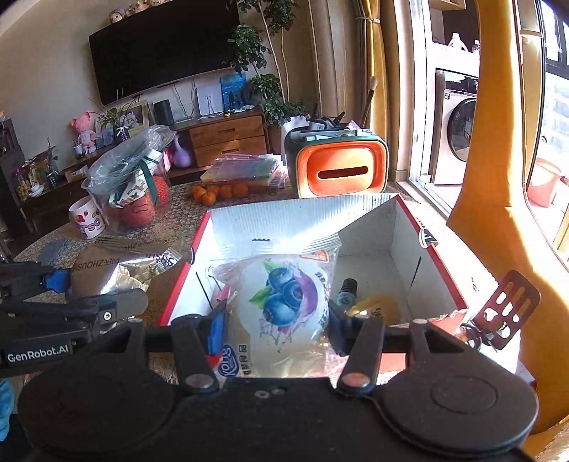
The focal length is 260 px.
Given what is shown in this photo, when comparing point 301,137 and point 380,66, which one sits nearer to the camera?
point 301,137

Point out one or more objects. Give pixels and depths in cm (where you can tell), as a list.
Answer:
- clear blueberry jelly packet (281,302)
- box (409,241): 31.0 cm
- foil pouch (117,268): 14.6 cm

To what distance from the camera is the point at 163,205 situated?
0.631 meters

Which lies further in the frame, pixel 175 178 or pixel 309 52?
pixel 175 178

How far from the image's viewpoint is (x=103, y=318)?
0.114m

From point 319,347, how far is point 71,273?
170 mm

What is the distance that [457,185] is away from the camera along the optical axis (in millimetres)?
1587

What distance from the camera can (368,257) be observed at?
40.1 centimetres

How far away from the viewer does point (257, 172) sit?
622 millimetres

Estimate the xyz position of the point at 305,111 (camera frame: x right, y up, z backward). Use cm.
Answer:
(18.2, 89.0, -164.3)

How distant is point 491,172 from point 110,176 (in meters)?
0.877

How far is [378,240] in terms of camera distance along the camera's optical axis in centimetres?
38.9

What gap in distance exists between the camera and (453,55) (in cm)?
107.7

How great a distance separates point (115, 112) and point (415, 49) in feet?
7.046

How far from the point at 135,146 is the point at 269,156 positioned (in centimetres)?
34.6

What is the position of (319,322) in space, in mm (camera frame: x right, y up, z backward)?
(17, -34, -110)

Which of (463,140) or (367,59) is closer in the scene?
(367,59)

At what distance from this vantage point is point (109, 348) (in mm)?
68
